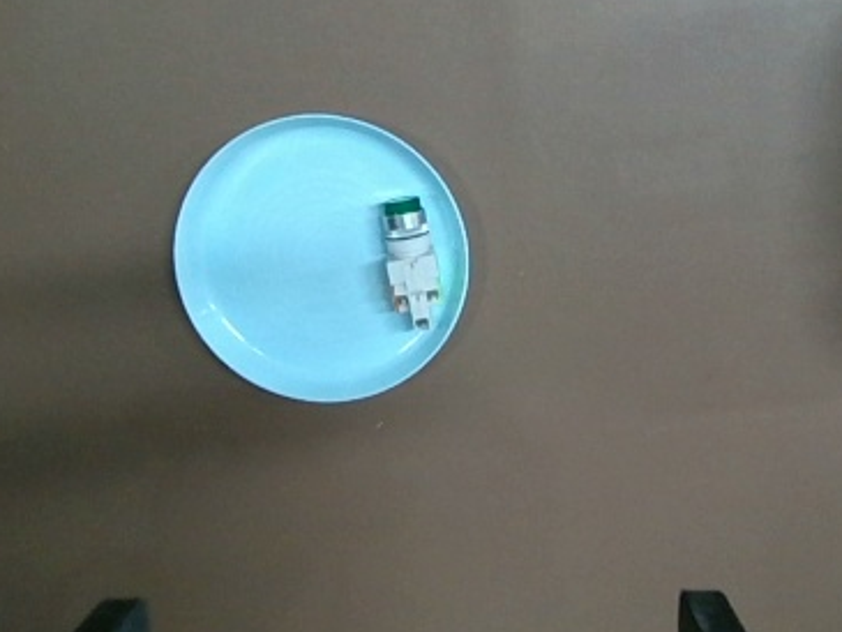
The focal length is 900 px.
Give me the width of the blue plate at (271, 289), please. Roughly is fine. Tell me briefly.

The blue plate at (271, 289) measures 186 millimeters across.

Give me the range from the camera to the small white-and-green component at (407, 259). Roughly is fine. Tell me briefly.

Measured from the camera, the small white-and-green component at (407, 259) is 541 millimeters away.

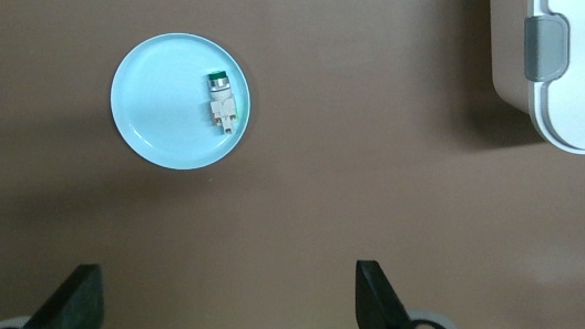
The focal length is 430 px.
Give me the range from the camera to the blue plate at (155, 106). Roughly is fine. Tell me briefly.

Measured from the camera, the blue plate at (155, 106) is 582 millimeters away.

